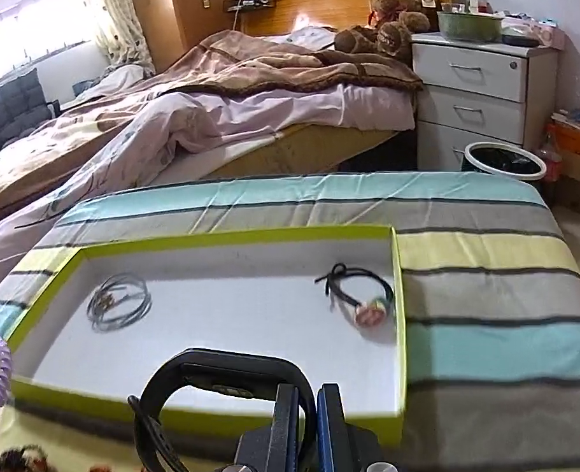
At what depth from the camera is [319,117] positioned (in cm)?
104.2

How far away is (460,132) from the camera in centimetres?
117.7

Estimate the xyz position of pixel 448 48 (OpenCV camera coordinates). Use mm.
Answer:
(473, -598, 1043)

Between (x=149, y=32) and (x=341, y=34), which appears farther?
(x=149, y=32)

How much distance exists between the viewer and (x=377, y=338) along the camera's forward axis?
227mm

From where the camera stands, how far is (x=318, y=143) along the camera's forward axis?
108.1 cm

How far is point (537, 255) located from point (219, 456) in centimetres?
26.9

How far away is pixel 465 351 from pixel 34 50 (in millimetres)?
3203

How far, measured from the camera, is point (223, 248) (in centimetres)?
30.6

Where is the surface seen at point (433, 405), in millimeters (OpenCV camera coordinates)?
(76, 87, 182)

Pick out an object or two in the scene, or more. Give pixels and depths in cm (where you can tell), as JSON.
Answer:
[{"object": "black wristband", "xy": [204, 379], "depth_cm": 12.9}, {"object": "bin", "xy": [503, 167]}, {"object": "charm", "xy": [363, 300]}]

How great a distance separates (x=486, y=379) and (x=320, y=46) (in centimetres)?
165.4

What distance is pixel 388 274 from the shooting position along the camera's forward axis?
27.4 centimetres

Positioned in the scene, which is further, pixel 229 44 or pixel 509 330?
pixel 229 44

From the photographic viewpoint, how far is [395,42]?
3.781ft

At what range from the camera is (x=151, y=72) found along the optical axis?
257.4cm

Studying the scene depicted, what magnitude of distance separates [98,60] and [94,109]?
3.790 feet

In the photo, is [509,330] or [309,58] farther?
[309,58]
